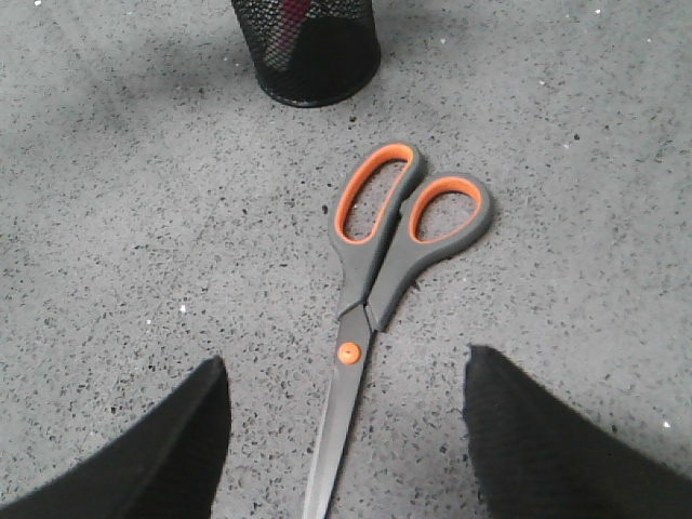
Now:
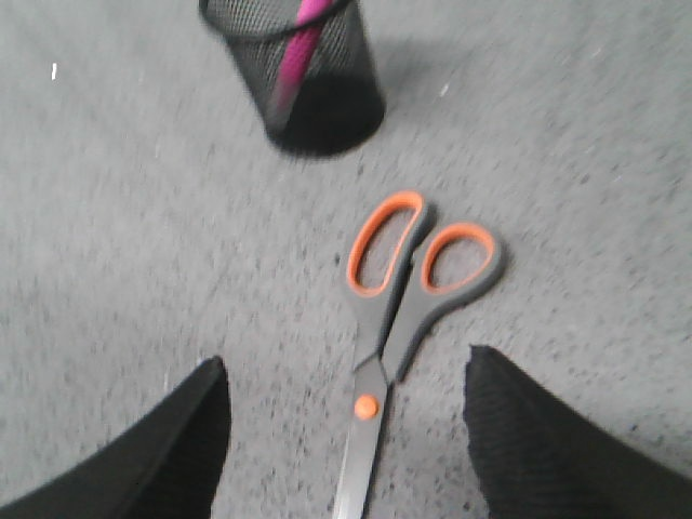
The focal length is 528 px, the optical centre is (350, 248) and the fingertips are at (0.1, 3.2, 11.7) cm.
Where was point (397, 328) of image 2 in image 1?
[382, 279]
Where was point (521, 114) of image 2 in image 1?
[518, 69]
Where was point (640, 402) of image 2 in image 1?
[614, 353]
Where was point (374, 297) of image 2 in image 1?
[361, 247]
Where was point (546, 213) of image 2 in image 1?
[536, 169]
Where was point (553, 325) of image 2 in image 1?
[534, 279]
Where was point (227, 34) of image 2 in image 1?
out of view
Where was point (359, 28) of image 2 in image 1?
out of view
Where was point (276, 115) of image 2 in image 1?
[270, 58]
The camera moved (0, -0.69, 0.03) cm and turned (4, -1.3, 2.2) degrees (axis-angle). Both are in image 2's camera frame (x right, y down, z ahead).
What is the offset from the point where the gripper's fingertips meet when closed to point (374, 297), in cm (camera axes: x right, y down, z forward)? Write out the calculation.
Match in image 1: (361, 247)
Lens distortion: small
Without the rotation = (361, 247) rotated by (-4, 1.3, -2.2) degrees = (374, 283)
Shift in y = 283 - 297 = -14 px
Pixels from centre = 283 - 248 = 35 px
Depth = (focal length × move down - pixels from centre × move ahead) / shift = (528 × (-0.69) - 35 × 0.03) / (-14) = (-364.32 - 1.05) / (-14) = -365.37 / (-14) = 26.1 cm
Right of the camera = (x - centre x) × depth / focal length = (374 - 350) × 26.1 / 528 = 1.2 cm
Down from the camera = (y - centre y) × depth / focal length = (297 - 248) × 26.1 / 528 = 2.4 cm
From the fingertips = (right, down, depth) - fingertips = (1.2, 2.4, 26.1) - (0.1, 3.2, 11.7) = (1.1, -0.8, 14.4) cm
Would closing now pinch that exact spot? no
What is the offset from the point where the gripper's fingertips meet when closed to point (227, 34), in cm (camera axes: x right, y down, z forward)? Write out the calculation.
Match in image 1: out of view, so can't triangulate
Depth ≈ 26.8 cm
Right of the camera = (x - centre x) × depth / focal length = (227 - 350) × 26.8 / 528 = -6.2 cm
Down from the camera = (y - centre y) × depth / focal length = (34 - 248) × 26.8 / 528 = -10.9 cm
From the fingertips = (right, down, depth) - fingertips = (-6.2, -10.9, 26.8) - (0.1, 3.2, 11.7) = (-6.3, -14.1, 15.1) cm
Would closing now pinch that exact spot? no
